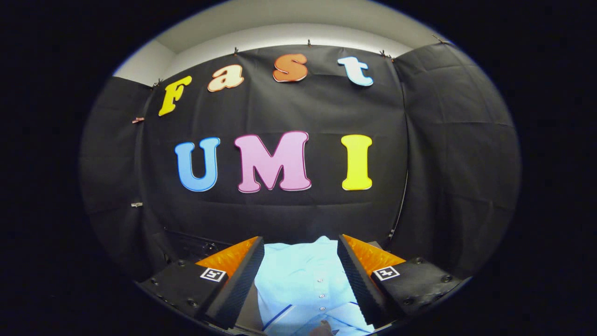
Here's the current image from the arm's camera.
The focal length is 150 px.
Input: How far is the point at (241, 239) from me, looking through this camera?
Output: Roughly 705 mm from the viewpoint.
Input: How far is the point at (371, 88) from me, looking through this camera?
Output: Roughly 642 mm from the viewpoint.
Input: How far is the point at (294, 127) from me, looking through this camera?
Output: Roughly 670 mm from the viewpoint.
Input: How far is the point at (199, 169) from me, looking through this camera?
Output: Roughly 666 mm from the viewpoint.
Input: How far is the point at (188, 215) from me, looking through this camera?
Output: Roughly 687 mm from the viewpoint.
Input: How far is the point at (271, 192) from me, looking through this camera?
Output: Roughly 691 mm from the viewpoint.
